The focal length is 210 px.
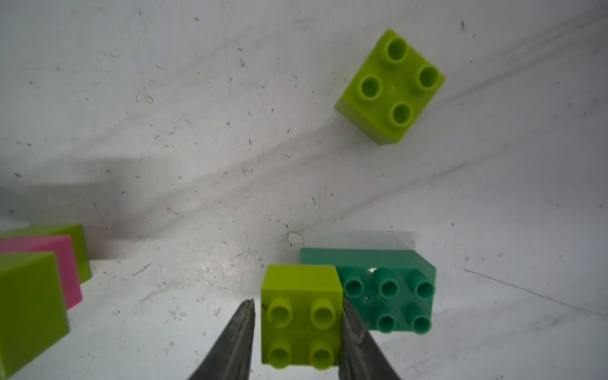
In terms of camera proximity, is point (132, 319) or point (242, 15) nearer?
point (242, 15)

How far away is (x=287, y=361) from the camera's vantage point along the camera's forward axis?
3.13 inches

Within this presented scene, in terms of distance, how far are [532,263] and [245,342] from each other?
0.152 meters

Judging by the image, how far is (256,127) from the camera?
0.359 feet

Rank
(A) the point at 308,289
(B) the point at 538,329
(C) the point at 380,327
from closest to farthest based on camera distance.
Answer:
(A) the point at 308,289 → (C) the point at 380,327 → (B) the point at 538,329

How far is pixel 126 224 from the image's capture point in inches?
4.66

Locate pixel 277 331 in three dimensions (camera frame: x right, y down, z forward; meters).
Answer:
(-0.007, 0.050, 0.081)

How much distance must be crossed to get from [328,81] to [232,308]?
0.126 meters

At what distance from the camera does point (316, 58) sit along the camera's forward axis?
0.343 ft

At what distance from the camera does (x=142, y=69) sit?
0.107 m

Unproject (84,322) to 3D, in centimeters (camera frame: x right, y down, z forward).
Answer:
(-12.7, 7.4, 12.7)

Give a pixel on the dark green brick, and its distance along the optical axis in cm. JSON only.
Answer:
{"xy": [388, 289], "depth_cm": 9.7}

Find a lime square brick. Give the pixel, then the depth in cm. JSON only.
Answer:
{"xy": [300, 316], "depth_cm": 8.0}

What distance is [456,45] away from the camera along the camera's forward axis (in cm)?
10.3

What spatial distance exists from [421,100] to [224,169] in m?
0.097

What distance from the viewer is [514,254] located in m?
0.115

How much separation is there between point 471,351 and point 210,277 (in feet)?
0.508

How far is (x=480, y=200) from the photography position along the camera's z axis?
0.112m

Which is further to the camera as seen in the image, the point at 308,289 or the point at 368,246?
the point at 368,246

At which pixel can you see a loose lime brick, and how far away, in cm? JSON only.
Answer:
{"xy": [390, 86], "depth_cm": 8.8}
